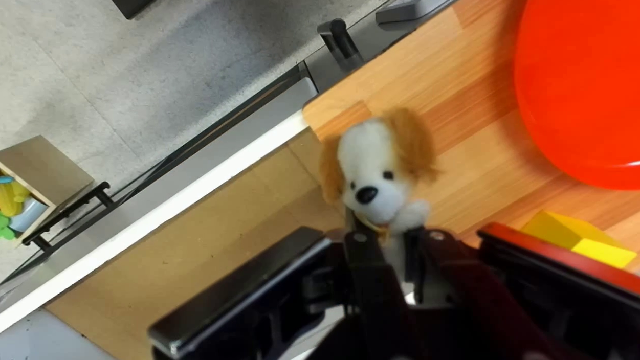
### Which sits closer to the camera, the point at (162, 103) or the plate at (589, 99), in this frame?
That would be the plate at (589, 99).

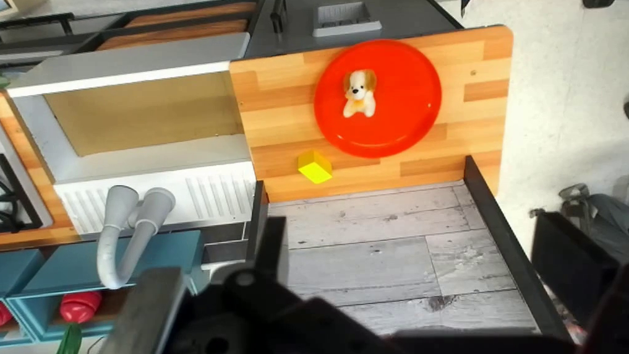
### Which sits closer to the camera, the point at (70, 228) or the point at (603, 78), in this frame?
That would be the point at (70, 228).

